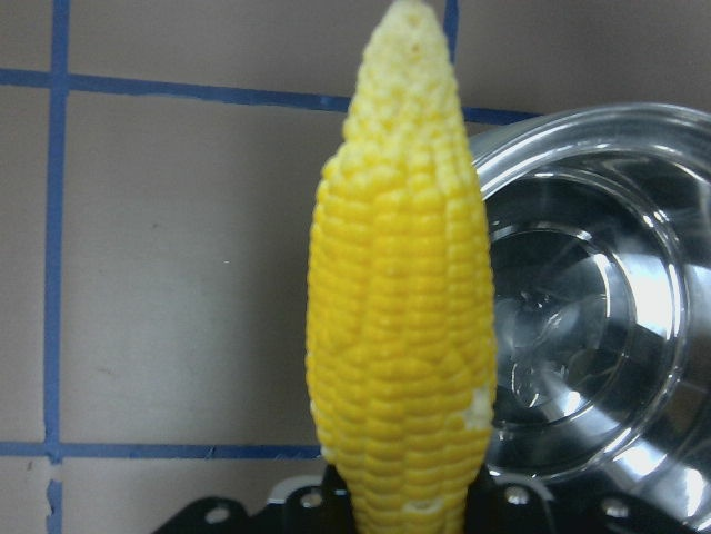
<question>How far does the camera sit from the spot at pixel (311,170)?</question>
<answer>0.337 meters</answer>
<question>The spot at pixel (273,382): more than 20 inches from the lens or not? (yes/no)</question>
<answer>no</answer>
